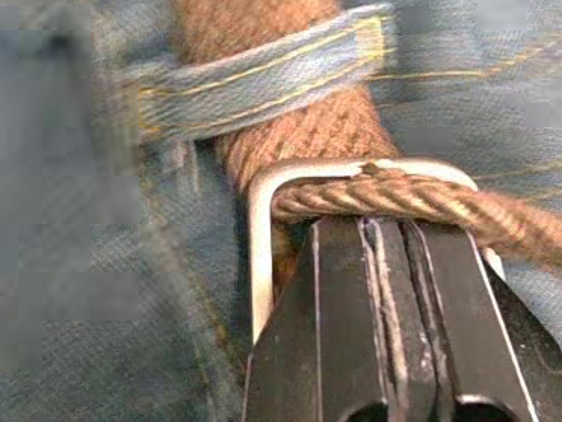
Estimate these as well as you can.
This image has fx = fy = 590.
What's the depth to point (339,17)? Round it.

10 cm

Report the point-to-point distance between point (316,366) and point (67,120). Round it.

7 cm

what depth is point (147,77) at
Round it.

10 cm

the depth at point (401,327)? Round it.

7 cm

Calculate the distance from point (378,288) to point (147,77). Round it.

6 cm

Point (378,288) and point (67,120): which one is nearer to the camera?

Point (378,288)

